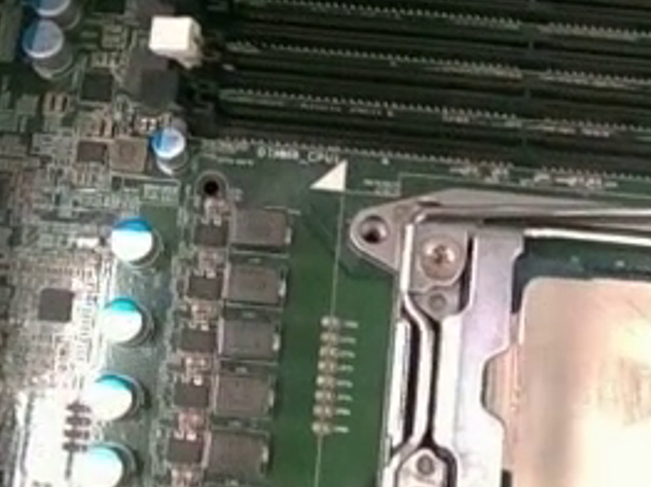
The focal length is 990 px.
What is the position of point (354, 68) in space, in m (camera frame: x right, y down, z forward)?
(0.006, -0.034, 0.193)

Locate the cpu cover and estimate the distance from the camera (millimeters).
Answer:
(438, 364), 180 millimeters

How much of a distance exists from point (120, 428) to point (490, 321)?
71mm

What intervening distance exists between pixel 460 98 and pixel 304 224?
0.130 feet

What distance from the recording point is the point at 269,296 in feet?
0.592

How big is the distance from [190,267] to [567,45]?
8.6cm

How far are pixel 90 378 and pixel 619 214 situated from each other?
0.104m

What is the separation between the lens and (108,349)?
18.5 centimetres

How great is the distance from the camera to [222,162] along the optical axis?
19.2cm

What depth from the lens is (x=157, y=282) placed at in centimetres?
18.7

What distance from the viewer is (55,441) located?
0.182 metres

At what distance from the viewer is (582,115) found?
7.62 inches

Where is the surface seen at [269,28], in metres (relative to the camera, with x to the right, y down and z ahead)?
(-0.011, -0.042, 0.194)

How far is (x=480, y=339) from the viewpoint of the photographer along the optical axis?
18.0 cm

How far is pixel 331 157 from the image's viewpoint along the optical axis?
19.3cm
